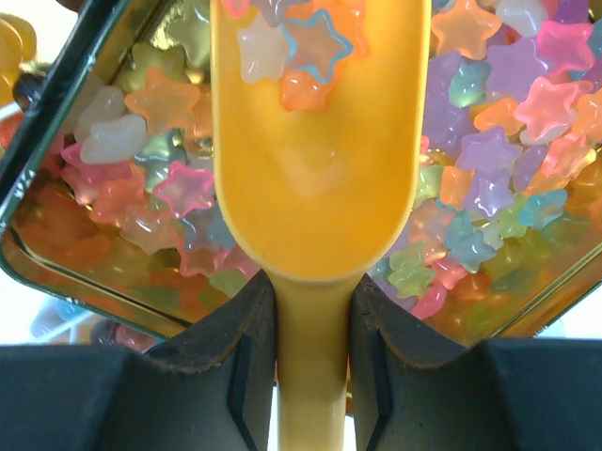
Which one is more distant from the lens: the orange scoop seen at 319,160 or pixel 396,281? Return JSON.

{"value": "pixel 396,281"}

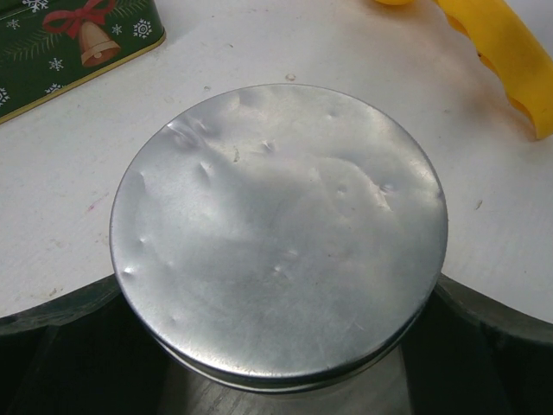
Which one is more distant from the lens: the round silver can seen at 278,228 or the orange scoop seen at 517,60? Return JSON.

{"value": "orange scoop"}

